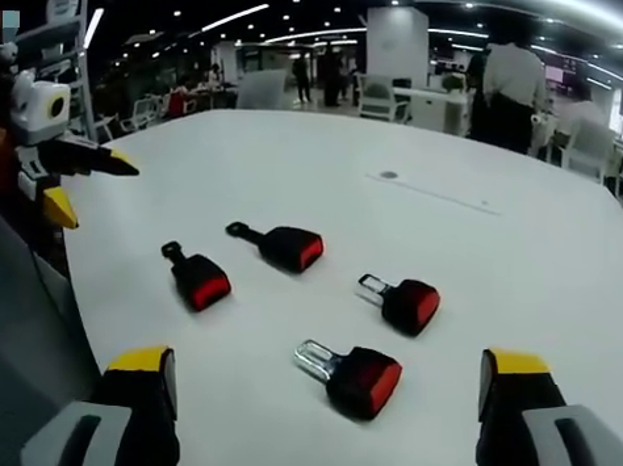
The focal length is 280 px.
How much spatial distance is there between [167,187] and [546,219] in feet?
2.872

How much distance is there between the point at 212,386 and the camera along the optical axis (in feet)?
0.676

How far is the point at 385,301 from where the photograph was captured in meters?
0.268

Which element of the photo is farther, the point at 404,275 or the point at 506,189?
the point at 506,189

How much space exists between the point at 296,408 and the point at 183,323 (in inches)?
6.03

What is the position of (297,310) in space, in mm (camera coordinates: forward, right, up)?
(286, -15, -82)

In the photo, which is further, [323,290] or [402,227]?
[402,227]

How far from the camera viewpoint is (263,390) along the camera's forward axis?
0.675ft

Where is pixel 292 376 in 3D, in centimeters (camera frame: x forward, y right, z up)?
(21.9, -1.7, -12.4)

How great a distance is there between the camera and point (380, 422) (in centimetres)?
17.7

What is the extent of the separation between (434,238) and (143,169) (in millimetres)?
844

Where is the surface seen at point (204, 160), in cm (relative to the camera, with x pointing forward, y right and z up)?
(77.4, -32.2, 21.7)

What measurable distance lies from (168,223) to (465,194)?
59.8 centimetres

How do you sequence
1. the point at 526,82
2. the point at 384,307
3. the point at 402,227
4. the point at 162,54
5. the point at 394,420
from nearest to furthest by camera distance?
the point at 394,420, the point at 384,307, the point at 402,227, the point at 526,82, the point at 162,54

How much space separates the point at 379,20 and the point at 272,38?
8.920 feet

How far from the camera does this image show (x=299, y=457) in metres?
0.154

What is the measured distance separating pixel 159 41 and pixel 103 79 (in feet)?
5.349

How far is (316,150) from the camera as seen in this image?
0.807m

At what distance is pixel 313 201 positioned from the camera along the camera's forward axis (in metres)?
0.508

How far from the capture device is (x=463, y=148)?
88.7 cm

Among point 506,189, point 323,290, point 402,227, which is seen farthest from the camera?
point 506,189

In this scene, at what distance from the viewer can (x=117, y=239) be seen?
41.4 cm

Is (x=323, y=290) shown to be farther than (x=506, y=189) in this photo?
No
